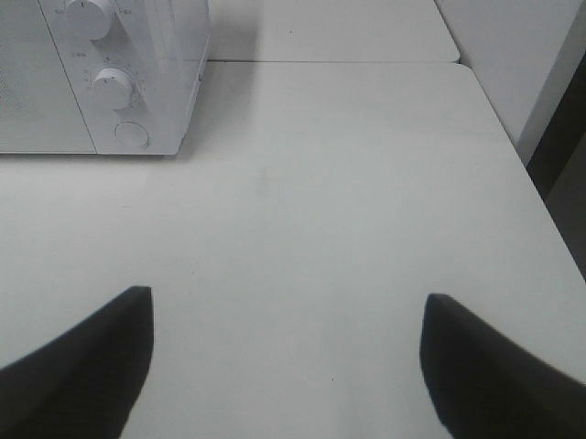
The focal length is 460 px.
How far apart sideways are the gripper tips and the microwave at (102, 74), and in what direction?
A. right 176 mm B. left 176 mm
B. left 176 mm
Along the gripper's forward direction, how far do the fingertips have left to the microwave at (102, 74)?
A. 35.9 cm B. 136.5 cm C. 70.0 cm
A. 35.9 cm
